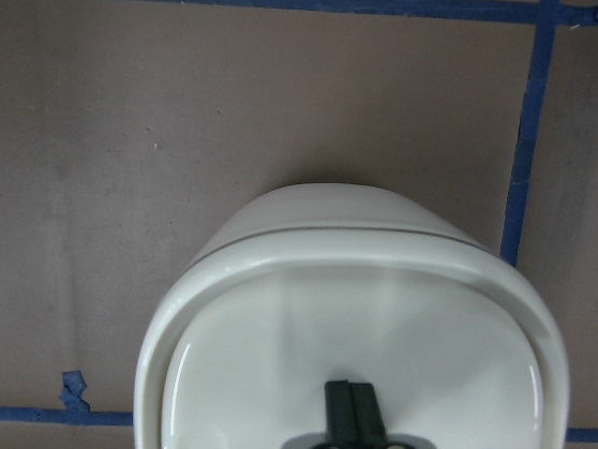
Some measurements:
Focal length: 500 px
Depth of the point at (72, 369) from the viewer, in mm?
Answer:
291
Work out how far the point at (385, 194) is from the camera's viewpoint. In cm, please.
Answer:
24.2
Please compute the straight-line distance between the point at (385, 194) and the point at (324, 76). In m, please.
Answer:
0.067
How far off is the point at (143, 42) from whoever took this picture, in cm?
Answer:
25.0
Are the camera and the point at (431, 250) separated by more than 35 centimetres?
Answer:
no
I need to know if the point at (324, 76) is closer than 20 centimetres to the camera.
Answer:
no
